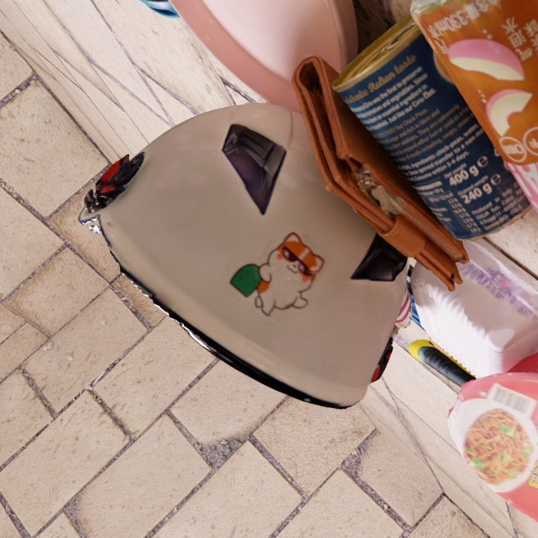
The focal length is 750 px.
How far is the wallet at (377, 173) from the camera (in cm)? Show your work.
Edge pixels: (292, 73), (451, 290)
Real size ≈ 16.0 cm
Size in pixels = √((451 - 292)² + (290 - 73)²) = 269 px
Depth = focal length × real size / size in pixels = 750 × 16.0 / 269 = 44.6 cm
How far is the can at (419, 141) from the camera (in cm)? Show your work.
Edge pixels: (371, 44), (495, 232)
Real size ≈ 12.1 cm
Size in pixels = √((495 - 371)² + (232 - 44)²) = 225 px
Depth = focal length × real size / size in pixels = 750 × 12.1 / 225 = 40.3 cm
